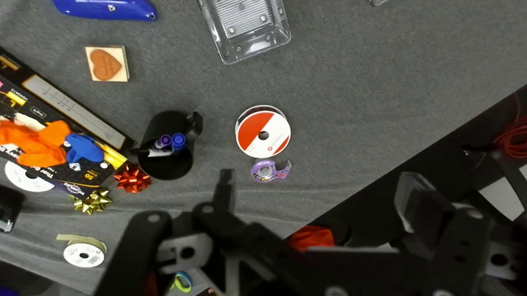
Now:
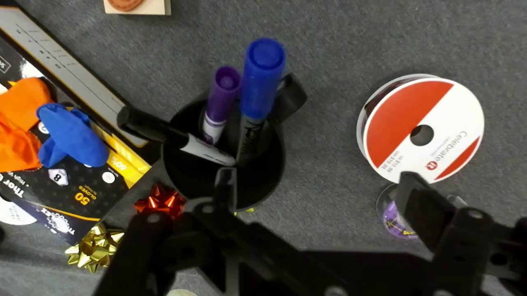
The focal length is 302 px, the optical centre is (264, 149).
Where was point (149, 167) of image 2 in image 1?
[126, 159]
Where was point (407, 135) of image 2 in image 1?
[257, 136]
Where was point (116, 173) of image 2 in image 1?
[108, 163]
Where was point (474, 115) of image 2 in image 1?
[285, 126]
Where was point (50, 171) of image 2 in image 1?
[70, 164]
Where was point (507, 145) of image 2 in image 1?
[308, 135]
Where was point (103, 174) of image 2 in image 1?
[101, 164]
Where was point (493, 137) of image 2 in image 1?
[300, 132]
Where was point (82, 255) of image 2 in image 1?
[84, 205]
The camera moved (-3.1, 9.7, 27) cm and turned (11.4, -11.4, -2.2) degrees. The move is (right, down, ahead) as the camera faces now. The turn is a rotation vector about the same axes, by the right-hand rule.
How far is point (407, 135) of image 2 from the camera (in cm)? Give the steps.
Same point in image 1: (257, 136)
Lens distortion: small
Corrected for the turn = (257, 136) rotated by (-11.4, 11.4, 2.2) degrees = (317, 198)
Parallax in x = 317 - 407 = -90 px
Pixels from centre = 317 - 264 = 53 px
Depth = (focal length * move right - pixels from centre * move ahead) / parallax = (302 * (-3.1) - 53 * 27) / (-90) = (-936.2 - 1431) / (-90) = -2367.2 / (-90) = 26.3 cm
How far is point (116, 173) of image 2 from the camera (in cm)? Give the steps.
Same point in image 1: (108, 163)
Lens distortion: small
Corrected for the turn = (108, 163) rotated by (-11.4, 11.4, 2.2) degrees = (174, 217)
Parallax in x = 174 - 116 = 58 px
Pixels from centre = 174 - 264 = -90 px
Depth = (focal length * move right - pixels from centre * move ahead) / parallax = (302 * (-3.1) - (-90) * 27) / 58 = (-936.2 - (-2430)) / 58 = 1493.8 / 58 = 25.8 cm
